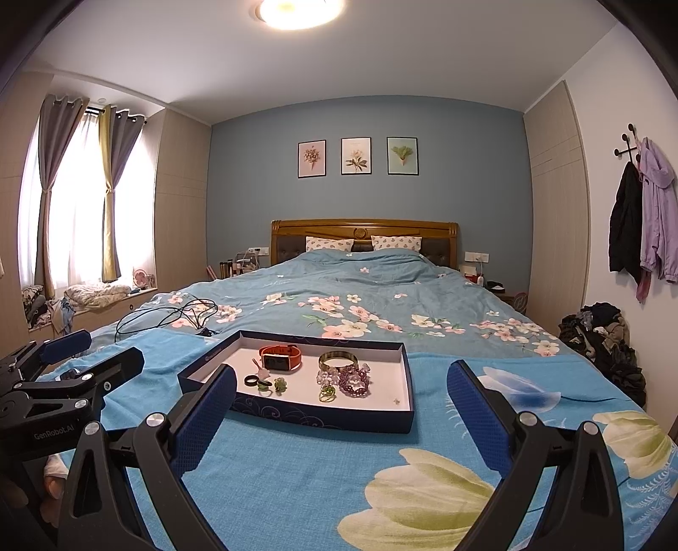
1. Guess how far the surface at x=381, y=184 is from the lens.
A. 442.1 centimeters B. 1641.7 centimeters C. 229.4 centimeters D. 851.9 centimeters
C
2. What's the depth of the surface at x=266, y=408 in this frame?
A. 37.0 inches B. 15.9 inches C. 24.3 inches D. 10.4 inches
D
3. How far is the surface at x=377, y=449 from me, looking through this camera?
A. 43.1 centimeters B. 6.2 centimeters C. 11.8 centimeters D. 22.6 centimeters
D
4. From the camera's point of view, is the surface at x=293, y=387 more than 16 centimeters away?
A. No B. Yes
B
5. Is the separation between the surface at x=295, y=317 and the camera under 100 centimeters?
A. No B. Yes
B
